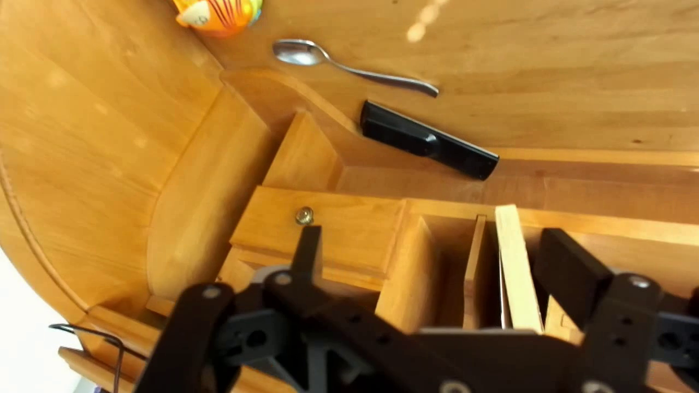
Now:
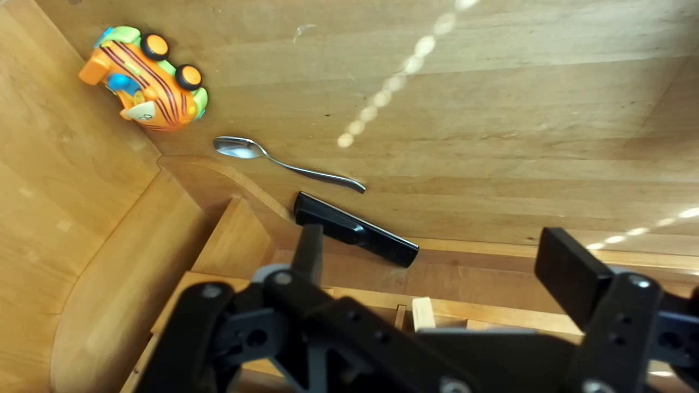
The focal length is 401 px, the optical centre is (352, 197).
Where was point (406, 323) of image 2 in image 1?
[486, 236]
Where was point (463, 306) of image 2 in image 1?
[554, 216]
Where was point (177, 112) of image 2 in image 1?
[231, 12]
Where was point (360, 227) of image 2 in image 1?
[433, 136]
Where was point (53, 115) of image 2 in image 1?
[114, 29]
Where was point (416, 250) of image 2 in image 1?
[495, 160]
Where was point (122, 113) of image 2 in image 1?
[178, 19]
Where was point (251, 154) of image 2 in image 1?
[313, 59]
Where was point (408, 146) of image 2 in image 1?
[491, 32]
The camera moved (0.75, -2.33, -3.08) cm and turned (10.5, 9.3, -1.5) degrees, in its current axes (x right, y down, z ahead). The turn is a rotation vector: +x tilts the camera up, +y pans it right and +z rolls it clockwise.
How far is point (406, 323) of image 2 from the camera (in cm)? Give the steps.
Same point in image 1: (486, 236)
Lens distortion: small
With the camera's turn undone = (486, 236) rotated by (-10.5, -9.3, 1.5) degrees = (418, 312)
Parallax in x = 418 - 406 = 12 px
Pixels from centre = 418 - 352 = 66 px
Depth = (focal length × move right - pixels from centre × move ahead) / parallax = (401 × 0.75 - 66 × (-3.08)) / 12 = (300.75 - (-203.28)) / 12 = 504.03 / 12 = 42.0 cm
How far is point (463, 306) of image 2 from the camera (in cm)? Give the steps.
Same point in image 1: (554, 216)
Lens distortion: small
With the camera's turn undone = (554, 216) rotated by (-10.5, -9.3, 1.5) degrees = (480, 292)
Parallax in x = 480 - 463 = 17 px
Pixels from centre = 480 - 352 = 128 px
Depth = (focal length × move right - pixels from centre × move ahead) / parallax = (401 × 0.75 - 128 × (-3.08)) / 17 = (300.75 - (-394.24)) / 17 = 694.99 / 17 = 40.9 cm
